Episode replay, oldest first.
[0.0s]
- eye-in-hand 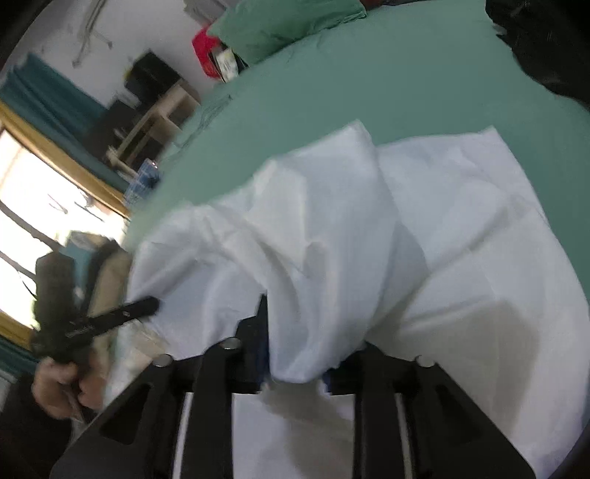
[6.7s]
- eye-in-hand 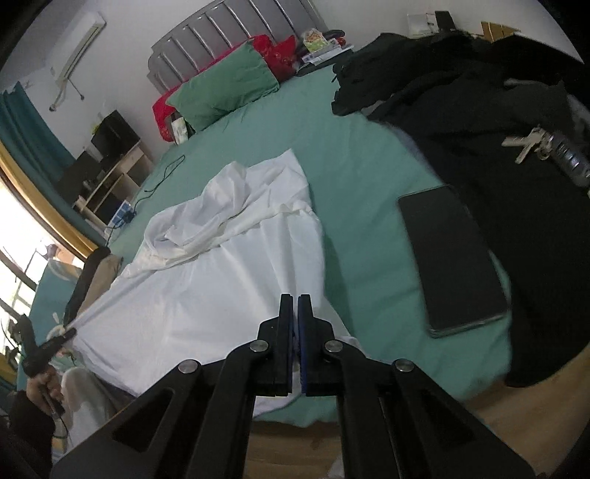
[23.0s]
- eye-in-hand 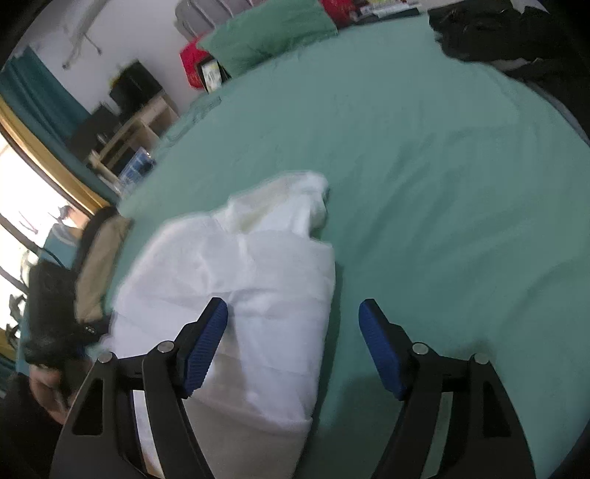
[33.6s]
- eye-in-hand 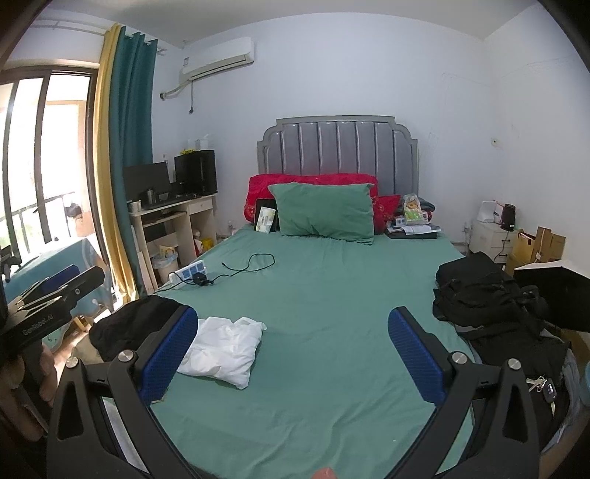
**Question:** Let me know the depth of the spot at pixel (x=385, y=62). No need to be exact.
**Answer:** 146 cm

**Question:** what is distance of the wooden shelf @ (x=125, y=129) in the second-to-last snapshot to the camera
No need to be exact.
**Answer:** 119 cm

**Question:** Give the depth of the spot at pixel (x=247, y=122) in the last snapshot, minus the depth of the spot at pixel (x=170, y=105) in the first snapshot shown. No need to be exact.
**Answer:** 66 cm

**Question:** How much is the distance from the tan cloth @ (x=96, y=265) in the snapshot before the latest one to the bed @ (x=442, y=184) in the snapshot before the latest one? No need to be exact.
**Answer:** 58 cm

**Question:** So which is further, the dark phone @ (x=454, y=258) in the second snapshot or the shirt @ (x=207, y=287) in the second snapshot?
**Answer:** the shirt

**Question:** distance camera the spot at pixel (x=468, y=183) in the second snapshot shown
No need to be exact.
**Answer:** 18 cm

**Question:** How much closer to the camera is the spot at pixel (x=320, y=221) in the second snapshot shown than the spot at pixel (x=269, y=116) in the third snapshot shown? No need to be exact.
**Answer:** 8 cm

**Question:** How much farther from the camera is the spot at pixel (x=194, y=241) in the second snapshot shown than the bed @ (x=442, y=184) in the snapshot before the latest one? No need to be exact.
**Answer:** 21 cm

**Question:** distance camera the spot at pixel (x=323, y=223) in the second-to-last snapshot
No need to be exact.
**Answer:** 17 cm

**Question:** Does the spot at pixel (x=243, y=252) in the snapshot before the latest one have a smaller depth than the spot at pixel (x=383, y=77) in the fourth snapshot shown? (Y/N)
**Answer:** Y

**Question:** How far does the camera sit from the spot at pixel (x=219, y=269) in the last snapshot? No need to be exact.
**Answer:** 106 cm

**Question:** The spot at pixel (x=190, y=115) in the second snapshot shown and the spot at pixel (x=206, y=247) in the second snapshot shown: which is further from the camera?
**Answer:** the spot at pixel (x=190, y=115) in the second snapshot shown

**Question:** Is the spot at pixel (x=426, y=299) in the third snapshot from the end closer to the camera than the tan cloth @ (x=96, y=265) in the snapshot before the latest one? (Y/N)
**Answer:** Y

